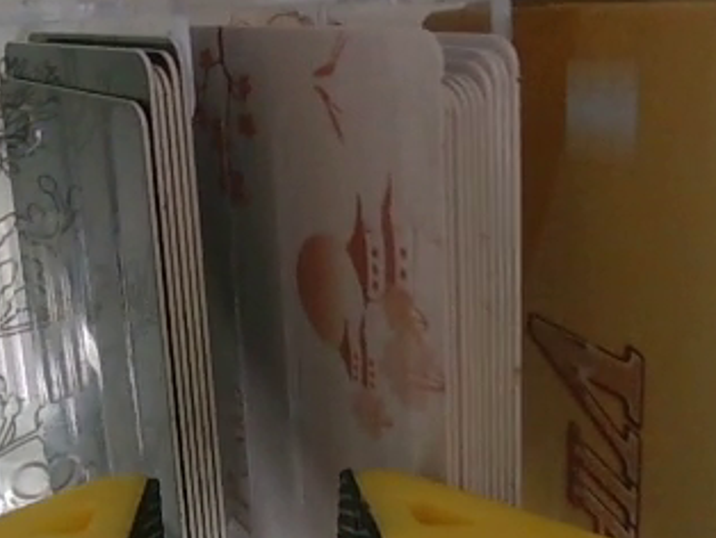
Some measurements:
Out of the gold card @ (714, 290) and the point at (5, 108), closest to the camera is the gold card @ (714, 290).
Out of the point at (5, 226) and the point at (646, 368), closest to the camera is the point at (646, 368).
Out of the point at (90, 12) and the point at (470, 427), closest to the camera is the point at (470, 427).
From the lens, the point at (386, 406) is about 8.3 centimeters away.
